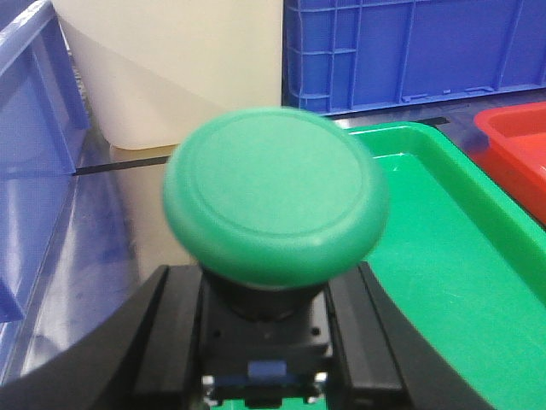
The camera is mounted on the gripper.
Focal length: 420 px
* **the spot at (374,253) camera distance:** 35.5 cm
* **the spot at (270,241) camera depth:** 6.6 cm
* **range to the spot at (476,389):** 26.0 cm
* **deeper of the spot at (358,212) and the spot at (509,163):** the spot at (509,163)
* **estimated 3D distance, the spot at (270,241) to the spot at (374,253):** 30.7 cm
